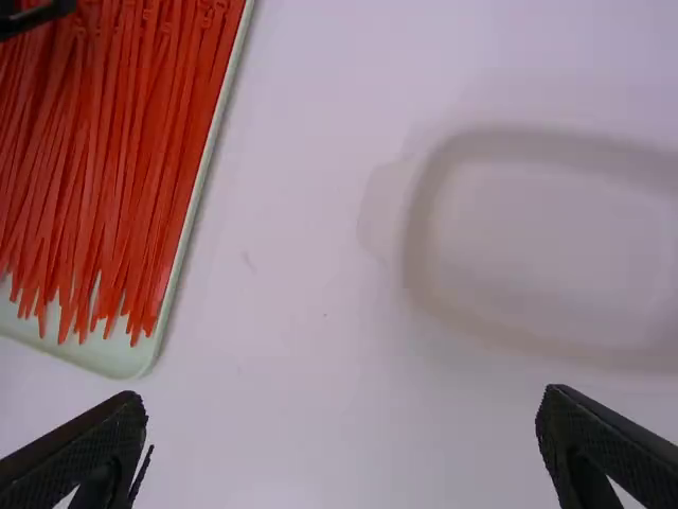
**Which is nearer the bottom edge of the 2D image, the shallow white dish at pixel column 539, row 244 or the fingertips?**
The fingertips.

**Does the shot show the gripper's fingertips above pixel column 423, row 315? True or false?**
False.

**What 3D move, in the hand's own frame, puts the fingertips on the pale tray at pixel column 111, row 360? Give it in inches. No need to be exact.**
Left 7 in / down 6 in / forward 8 in.

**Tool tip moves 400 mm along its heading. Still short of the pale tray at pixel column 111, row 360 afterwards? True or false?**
False.

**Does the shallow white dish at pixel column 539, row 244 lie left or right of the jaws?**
Right.

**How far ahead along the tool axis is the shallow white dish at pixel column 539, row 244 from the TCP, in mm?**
182 mm.

